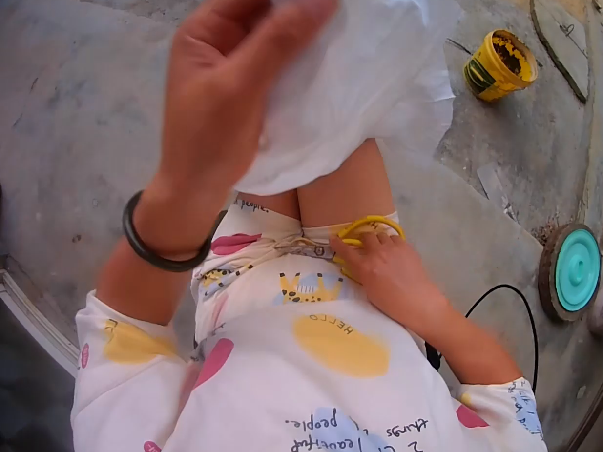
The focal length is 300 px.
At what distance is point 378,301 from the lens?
0.34 metres

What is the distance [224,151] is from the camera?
0.412 ft

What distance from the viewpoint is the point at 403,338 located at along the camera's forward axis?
1.002 feet

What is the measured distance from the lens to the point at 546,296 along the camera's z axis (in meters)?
0.89

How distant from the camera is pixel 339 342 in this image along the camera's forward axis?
0.30 m

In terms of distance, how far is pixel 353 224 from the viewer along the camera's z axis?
42.6 centimetres

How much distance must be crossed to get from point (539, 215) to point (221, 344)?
4.597 ft

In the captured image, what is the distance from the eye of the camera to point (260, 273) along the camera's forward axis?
1.344 ft

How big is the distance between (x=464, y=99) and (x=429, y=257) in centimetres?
70.8

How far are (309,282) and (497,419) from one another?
0.968ft

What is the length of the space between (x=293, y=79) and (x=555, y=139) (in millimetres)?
1655

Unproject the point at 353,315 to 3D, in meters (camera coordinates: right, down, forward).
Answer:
(0.062, 0.108, 0.350)

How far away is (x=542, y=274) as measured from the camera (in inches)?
35.61

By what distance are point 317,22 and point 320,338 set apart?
0.954ft

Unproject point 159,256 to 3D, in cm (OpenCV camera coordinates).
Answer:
(-9.9, 2.1, 19.0)

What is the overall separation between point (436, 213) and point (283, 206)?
2.268 ft

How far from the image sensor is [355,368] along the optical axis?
0.26 m

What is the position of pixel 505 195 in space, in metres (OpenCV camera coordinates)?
(0.841, -0.128, 1.035)
